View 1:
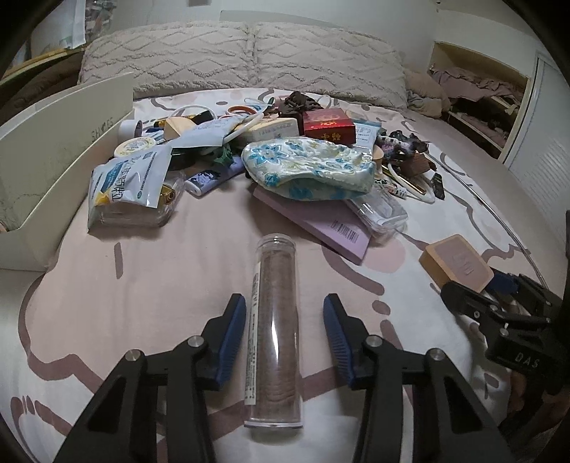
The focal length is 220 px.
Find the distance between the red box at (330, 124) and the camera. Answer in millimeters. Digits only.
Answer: 205
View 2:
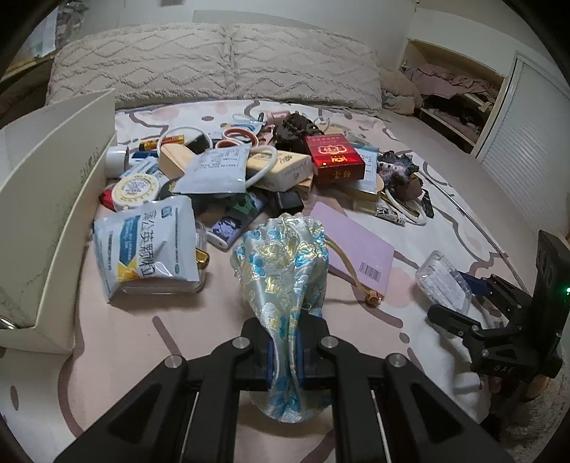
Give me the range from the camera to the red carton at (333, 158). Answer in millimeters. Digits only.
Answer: 226
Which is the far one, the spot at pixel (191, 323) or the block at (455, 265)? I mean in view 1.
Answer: block at (455, 265)
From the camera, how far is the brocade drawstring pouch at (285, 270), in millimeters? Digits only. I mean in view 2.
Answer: 101
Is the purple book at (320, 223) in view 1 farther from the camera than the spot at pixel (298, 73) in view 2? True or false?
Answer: false
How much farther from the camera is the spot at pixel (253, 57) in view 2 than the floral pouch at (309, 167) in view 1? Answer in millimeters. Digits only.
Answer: 393
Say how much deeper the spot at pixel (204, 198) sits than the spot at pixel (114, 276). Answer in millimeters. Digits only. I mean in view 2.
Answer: 67
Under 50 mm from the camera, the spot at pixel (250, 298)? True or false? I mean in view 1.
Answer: false
